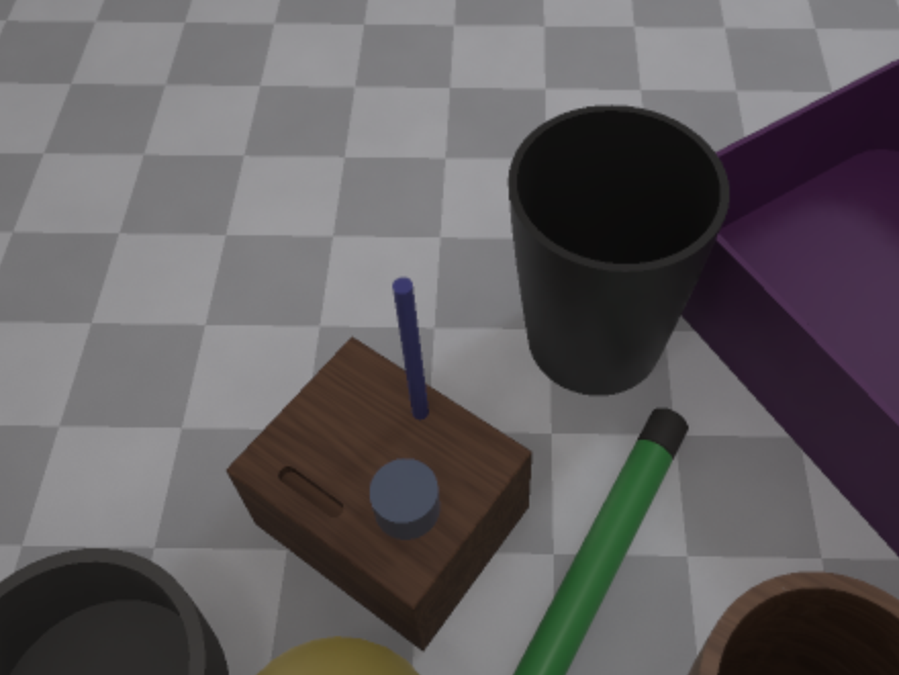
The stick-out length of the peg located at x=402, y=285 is 6.5cm.
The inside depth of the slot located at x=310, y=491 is 0.4cm.
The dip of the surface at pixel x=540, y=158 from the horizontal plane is 86°.
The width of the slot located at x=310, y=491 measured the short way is 0.5cm.
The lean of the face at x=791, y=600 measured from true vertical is 1°.
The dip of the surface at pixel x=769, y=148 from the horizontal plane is 90°.
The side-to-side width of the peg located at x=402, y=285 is 0.5cm.
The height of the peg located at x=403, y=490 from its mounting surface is 1.2cm.
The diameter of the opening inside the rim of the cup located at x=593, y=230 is 6.0cm.
